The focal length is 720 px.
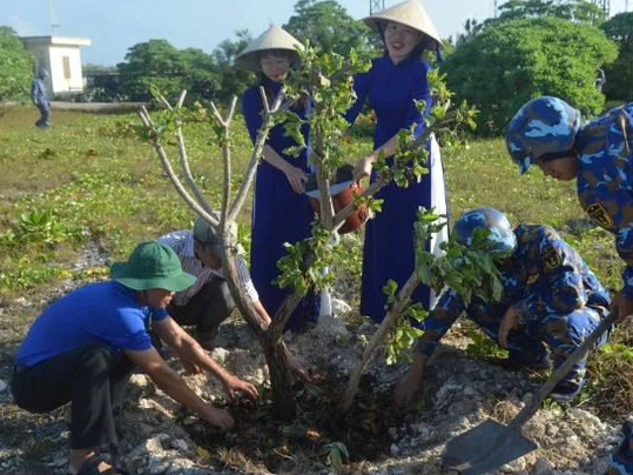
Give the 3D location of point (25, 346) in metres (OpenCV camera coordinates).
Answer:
(-1.17, 0.44, 2.97)

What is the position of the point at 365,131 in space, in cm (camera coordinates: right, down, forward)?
(99, -212, 1437)

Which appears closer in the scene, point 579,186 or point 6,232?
point 579,186

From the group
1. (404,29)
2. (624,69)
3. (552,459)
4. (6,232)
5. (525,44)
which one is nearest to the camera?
(552,459)

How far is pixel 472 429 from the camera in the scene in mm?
2774

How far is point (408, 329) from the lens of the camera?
2.70 meters

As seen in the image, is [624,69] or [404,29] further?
[624,69]

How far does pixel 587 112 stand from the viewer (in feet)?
41.9

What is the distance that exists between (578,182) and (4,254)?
4749mm

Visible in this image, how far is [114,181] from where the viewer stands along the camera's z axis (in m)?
9.12

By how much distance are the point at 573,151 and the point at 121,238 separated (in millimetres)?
4576

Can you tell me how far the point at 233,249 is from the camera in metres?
2.95

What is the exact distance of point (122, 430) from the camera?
10.2 feet

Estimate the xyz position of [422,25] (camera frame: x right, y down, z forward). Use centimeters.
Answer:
(52, -104, 352)

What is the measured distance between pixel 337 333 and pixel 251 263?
2.17ft

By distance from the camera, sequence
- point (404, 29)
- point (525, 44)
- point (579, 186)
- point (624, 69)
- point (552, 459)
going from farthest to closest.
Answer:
point (624, 69)
point (525, 44)
point (404, 29)
point (552, 459)
point (579, 186)

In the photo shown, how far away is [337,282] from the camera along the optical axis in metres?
4.96

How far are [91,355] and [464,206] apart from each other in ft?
15.7

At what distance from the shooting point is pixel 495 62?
13.3 metres

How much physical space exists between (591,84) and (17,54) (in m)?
22.6

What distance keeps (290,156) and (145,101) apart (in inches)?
1035

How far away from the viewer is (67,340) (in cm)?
289

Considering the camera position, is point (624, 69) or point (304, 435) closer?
point (304, 435)
